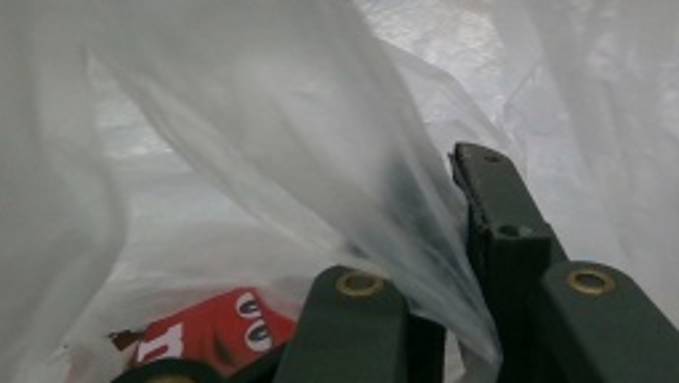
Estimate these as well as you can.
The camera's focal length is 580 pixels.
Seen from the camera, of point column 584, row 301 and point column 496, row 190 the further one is point column 496, row 190.
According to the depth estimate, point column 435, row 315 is 8.0cm from the camera.
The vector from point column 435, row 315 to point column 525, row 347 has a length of 1.3cm.
